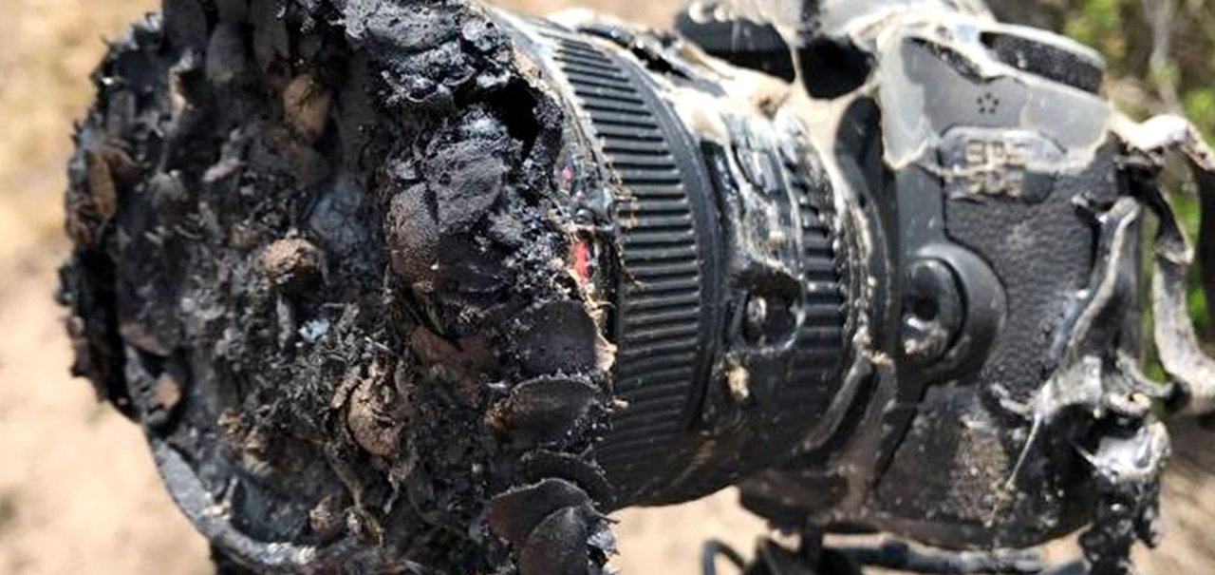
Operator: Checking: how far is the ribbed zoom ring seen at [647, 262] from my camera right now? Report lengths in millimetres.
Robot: Roughly 415 millimeters from the viewpoint.
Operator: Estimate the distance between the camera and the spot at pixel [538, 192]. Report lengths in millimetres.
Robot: Around 380 millimeters.
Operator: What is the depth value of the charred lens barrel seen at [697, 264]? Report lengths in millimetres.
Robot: It's about 426 millimeters away.
